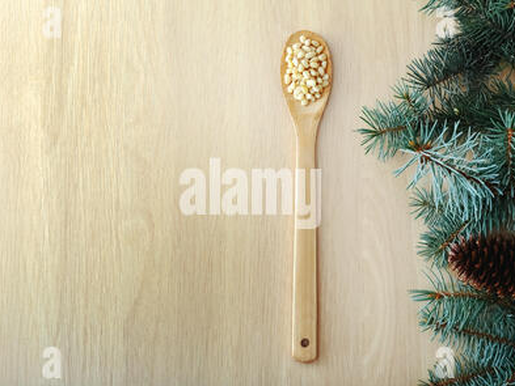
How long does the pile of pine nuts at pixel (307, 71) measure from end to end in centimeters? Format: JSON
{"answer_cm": 6.3}

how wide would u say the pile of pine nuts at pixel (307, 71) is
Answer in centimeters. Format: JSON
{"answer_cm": 3.7}

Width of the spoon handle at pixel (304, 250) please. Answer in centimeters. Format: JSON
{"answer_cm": 1.9}

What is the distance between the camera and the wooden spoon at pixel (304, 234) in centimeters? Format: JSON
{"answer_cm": 61.0}

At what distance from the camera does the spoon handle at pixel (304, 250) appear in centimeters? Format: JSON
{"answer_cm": 60.8}

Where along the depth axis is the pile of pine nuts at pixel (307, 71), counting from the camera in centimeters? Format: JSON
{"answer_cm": 60.7}

